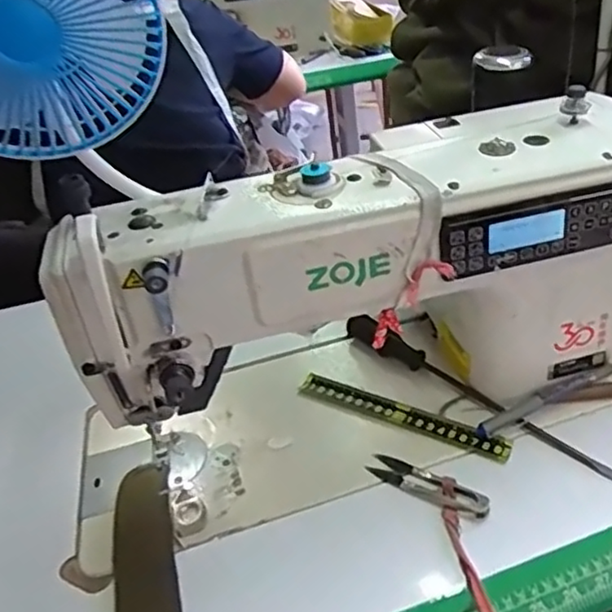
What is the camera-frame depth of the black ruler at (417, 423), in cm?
57.1
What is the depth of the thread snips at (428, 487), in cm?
50.1
